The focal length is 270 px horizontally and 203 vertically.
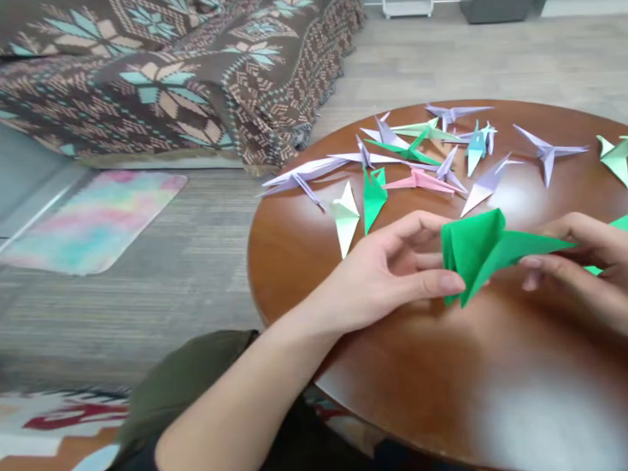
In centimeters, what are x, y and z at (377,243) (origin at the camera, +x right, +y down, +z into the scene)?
(4.2, 0.8, 18.1)

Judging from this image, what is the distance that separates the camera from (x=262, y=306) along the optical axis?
12.33 inches

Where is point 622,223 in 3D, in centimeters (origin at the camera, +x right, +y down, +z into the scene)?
(34.6, -1.5, 21.7)

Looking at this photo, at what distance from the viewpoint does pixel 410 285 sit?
0.15 metres

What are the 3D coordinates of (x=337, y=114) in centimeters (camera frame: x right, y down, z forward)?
(13.3, -96.7, 160.2)

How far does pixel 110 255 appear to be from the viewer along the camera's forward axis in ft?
4.65

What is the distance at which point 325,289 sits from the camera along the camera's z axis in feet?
0.64

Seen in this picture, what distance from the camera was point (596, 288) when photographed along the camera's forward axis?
0.12 meters

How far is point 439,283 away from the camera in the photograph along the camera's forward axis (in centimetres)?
14.0

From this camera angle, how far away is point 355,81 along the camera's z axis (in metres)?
1.71

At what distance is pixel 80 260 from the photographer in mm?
1457

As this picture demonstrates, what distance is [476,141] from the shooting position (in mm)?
299
